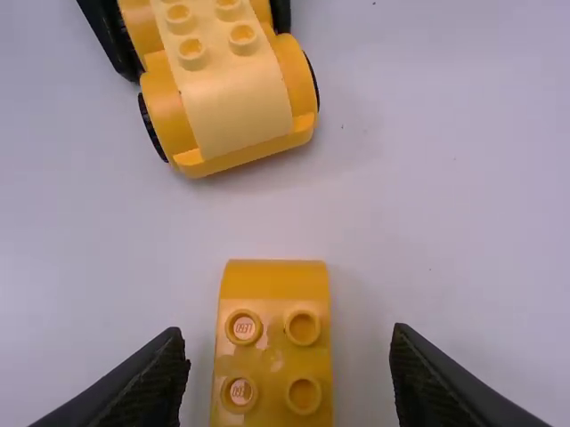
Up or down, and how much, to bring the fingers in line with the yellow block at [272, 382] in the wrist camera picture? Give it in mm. Looks like 6 millimetres down.
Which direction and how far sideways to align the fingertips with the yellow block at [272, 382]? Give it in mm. That's 4 millimetres to the left.
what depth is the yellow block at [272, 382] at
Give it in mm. It's 91 millimetres away.
